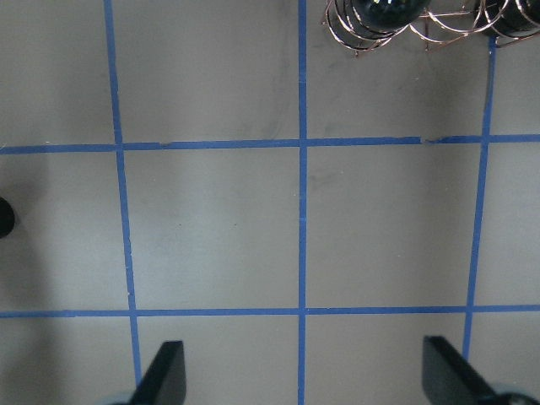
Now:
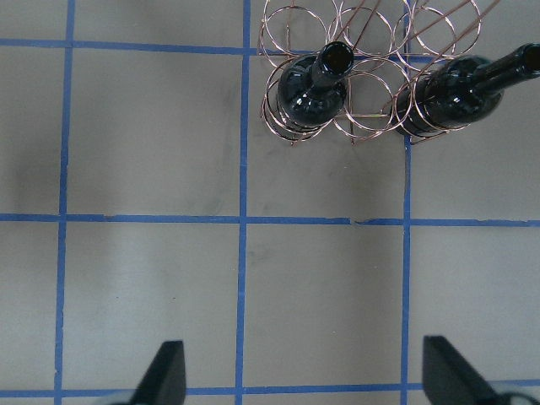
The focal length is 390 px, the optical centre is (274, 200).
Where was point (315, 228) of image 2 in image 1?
[382, 149]
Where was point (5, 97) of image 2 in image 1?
[44, 19]
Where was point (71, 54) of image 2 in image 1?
out of view
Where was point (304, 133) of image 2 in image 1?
[377, 40]
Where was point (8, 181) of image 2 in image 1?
[60, 111]
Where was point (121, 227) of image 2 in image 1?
[178, 154]
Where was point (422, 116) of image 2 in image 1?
[521, 9]
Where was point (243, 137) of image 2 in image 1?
[301, 49]
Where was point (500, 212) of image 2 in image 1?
out of view
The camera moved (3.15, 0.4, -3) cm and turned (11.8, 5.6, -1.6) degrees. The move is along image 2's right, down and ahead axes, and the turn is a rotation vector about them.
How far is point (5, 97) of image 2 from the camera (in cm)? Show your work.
Match in image 1: (44, 19)
Lens distortion: small
Corrected for the turn = (44, 19) rotated by (-11.8, -5.6, 1.6) degrees = (13, 95)
Disparity in x = 13 - 5 = 8 px, too small to triangulate
Estimated depth ≈ 52.3 cm
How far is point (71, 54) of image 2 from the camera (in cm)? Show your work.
Match in image 1: out of view, so can't triangulate
Estimated depth ≈ 53.0 cm
